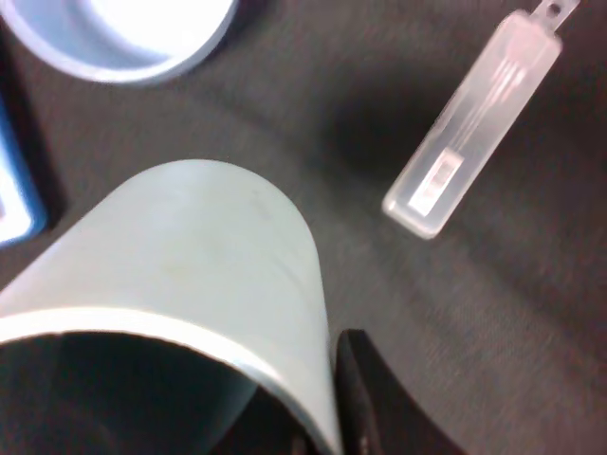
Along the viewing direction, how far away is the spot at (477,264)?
That's 13.3 inches.

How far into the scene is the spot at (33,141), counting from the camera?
Around 12.4 inches.

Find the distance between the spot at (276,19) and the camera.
Close to 12.4 inches.

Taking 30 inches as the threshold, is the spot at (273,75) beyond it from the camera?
Nope

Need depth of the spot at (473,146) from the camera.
Estimated at 12.8 inches.

